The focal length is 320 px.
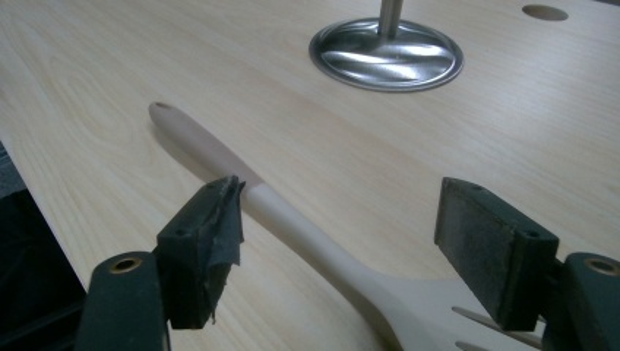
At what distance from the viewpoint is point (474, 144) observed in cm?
22.6

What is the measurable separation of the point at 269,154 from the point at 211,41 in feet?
0.598

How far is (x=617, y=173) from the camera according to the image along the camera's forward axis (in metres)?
0.208

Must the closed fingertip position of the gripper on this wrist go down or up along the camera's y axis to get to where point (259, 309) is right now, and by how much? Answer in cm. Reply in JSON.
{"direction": "down", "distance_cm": 5.7}

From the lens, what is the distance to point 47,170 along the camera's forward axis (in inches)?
8.18

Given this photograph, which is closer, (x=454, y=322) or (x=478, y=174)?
(x=454, y=322)

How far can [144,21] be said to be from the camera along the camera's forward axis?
36.3 centimetres

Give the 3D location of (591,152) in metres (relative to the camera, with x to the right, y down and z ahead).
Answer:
(0.197, -0.016, 0.220)

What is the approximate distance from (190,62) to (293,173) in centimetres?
17.5

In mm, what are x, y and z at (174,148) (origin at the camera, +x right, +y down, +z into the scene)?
(-94, -19, 222)

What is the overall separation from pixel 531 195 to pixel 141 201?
0.240m

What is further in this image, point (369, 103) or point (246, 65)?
point (246, 65)

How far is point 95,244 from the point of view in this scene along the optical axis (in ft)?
0.565

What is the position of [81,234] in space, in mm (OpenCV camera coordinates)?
(-128, 33, 177)

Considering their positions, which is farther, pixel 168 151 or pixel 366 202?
pixel 168 151

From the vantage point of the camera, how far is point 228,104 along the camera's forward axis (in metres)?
0.255

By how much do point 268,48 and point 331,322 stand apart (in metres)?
0.263

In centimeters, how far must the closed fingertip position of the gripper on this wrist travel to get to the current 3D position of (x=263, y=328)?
7.7

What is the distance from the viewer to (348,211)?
187mm

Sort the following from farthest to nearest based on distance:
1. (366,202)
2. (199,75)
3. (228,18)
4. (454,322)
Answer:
(228,18) > (199,75) > (366,202) > (454,322)

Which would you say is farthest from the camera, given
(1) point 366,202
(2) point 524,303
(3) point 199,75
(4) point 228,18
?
(4) point 228,18

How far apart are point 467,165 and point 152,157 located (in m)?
0.212

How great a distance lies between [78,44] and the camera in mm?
325

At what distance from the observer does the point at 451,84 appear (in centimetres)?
27.5

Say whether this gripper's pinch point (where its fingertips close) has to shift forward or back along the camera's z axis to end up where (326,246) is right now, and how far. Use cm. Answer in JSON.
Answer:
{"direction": "forward", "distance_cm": 5.9}

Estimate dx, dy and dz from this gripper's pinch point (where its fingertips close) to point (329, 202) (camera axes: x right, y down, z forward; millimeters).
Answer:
(3, 10, 79)

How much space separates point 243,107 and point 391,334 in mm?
189
